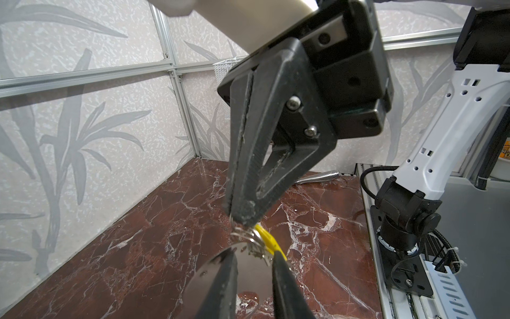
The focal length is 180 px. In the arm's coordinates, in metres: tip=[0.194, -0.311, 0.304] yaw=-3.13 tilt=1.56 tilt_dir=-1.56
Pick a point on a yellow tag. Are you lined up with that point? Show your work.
Yellow tag: pixel (271, 245)
Going straight down, the gripper lands: below the picture
Error right in the picture ≈ 0.011 m
Error up in the picture ≈ 0.010 m
Picture right, in the arm's axes = (cos(yaw), sin(yaw)) = (cos(-3.13), sin(-3.13)) = (-1.000, -0.012)
Picture up, in the arm's axes = (-sin(yaw), cos(yaw)) = (0.012, -1.000)
Move = error right × picture right + error up × picture up = 0.011 × (-1.000, -0.012) + 0.010 × (0.012, -1.000) = (-0.011, -0.010) m
New position = tip + move = (0.194, -0.311) + (-0.011, -0.010) = (0.183, -0.321) m
Length of the move = √((-0.011)² + (-0.010)²) = 0.015 m
Lined up (within 0.02 m)? 0.015 < 0.02, so yes
